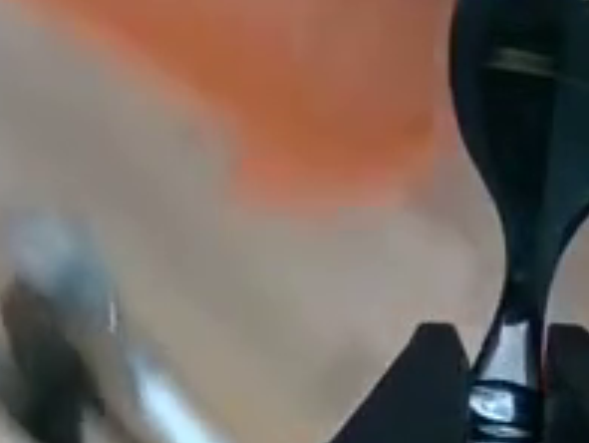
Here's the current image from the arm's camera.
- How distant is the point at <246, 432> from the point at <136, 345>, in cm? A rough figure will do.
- 5 cm
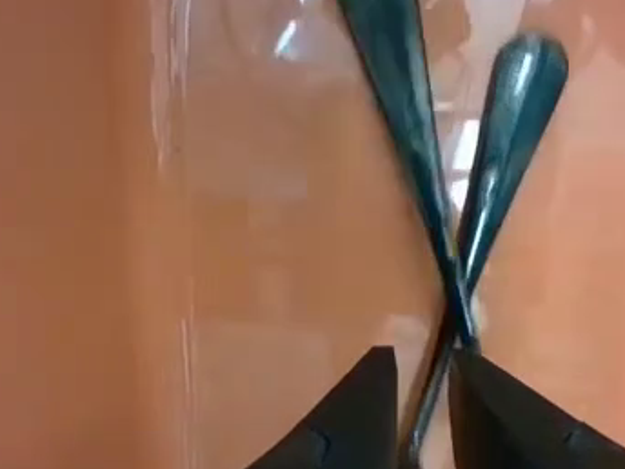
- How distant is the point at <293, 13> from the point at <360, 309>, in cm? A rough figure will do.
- 7 cm
